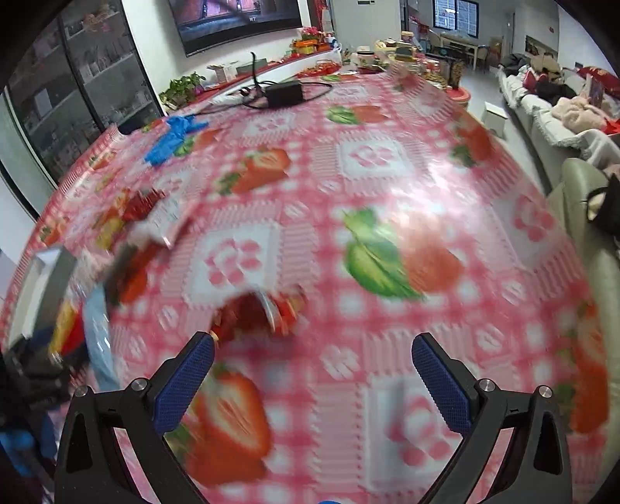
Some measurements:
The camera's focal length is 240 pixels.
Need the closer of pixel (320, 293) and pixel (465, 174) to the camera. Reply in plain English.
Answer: Pretty sure it's pixel (320, 293).
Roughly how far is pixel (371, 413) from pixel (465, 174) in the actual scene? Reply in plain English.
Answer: I get 8.7 inches.
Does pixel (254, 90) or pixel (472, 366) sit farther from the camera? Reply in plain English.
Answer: Pixel (254, 90).
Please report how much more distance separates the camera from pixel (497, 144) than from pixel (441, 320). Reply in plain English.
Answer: Around 0.8 inches deeper.
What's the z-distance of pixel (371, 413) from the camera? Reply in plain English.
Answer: Its depth is about 4.3 inches.
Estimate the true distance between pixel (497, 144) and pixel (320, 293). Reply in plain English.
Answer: Somewhere around 8.4 inches.
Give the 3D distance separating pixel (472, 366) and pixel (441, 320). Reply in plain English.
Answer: Looks like 1.4 inches.
